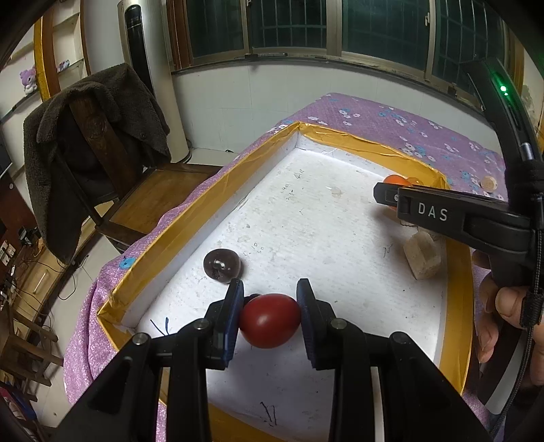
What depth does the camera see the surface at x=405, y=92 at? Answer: 0.836 metres
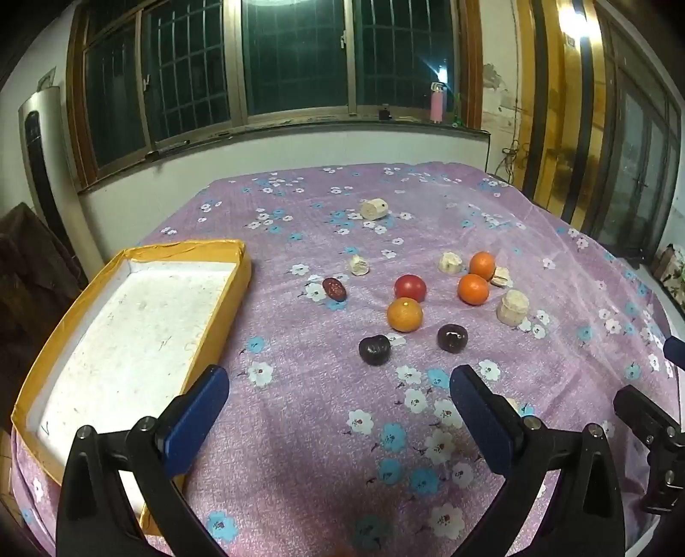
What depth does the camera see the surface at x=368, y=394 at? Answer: 0.184 metres
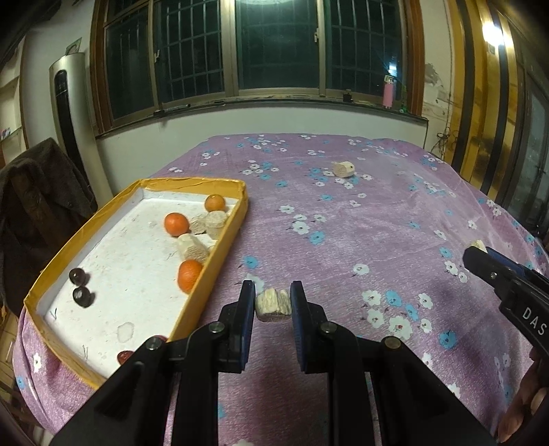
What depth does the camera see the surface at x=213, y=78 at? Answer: 1.227 metres
